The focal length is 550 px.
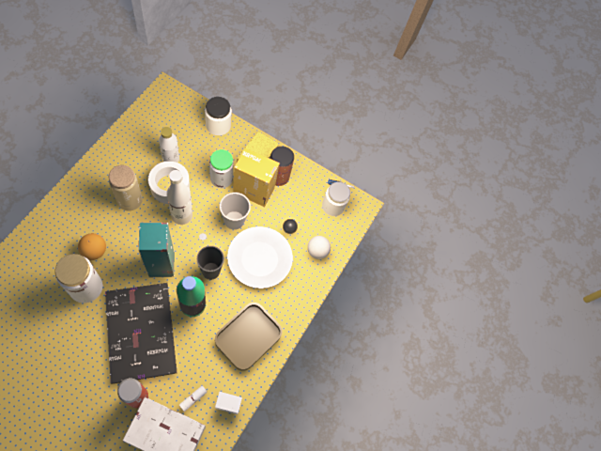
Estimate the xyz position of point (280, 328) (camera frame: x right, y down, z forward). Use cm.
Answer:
(-5.2, 26.4, 139.9)

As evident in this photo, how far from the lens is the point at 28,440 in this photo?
1240 mm

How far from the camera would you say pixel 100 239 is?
4.593 ft

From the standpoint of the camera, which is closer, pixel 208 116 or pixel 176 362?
pixel 176 362

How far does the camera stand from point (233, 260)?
146.5 centimetres

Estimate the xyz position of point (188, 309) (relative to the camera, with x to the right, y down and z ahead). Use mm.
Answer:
(-278, 208, 1337)

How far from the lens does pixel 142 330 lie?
136.0 cm

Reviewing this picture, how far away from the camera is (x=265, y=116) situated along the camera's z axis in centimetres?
247.7

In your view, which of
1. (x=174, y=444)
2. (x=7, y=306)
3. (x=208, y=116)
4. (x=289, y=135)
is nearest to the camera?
(x=174, y=444)

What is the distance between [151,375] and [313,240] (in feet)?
1.772

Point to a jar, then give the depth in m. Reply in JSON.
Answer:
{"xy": [221, 168], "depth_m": 1.458}

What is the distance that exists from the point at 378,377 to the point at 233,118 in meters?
1.111

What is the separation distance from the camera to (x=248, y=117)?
2.464 m

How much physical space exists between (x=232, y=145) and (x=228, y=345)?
23.49 inches

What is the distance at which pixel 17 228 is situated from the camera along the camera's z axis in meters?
1.435

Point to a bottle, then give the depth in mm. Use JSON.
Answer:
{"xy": [192, 296], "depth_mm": 1273}

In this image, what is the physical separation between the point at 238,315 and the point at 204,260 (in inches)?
6.72

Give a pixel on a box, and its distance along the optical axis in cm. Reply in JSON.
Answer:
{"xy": [157, 249], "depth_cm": 125.0}

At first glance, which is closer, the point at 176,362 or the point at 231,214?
the point at 176,362

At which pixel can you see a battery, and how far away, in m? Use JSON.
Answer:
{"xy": [192, 398], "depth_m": 1.307}

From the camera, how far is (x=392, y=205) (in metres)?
2.381
